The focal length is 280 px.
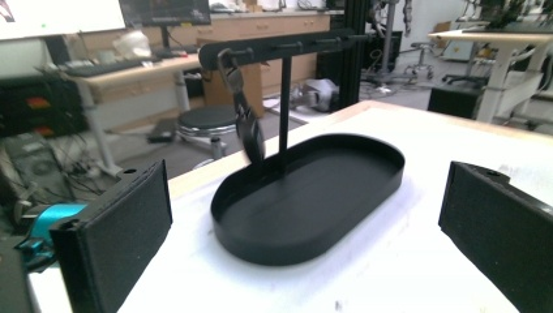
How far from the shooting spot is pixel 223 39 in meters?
2.54

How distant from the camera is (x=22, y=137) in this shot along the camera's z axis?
4.574 feet

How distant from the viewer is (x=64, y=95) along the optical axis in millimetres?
2106

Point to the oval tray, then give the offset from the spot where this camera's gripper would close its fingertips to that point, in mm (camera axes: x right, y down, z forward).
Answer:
[313,215], offset (35, 63, 225)

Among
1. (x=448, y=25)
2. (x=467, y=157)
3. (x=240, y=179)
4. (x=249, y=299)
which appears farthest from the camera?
(x=448, y=25)

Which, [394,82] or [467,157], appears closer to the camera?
[467,157]

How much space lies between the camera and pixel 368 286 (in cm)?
25.1

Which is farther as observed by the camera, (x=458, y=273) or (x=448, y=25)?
(x=448, y=25)

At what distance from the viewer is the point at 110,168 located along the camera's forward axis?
65.83 inches

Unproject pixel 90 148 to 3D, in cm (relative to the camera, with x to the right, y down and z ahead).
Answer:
(-129.9, -6.0, 196.3)

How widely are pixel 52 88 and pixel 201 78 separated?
1.09 m

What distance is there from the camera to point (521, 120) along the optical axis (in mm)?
2156

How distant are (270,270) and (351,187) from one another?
0.18m

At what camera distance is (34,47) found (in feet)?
7.28

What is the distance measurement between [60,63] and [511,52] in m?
2.42

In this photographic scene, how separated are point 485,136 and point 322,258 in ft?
1.48

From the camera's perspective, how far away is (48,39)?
1327mm

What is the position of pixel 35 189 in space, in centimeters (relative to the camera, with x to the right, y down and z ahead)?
(-110.8, 15.3, 129.1)
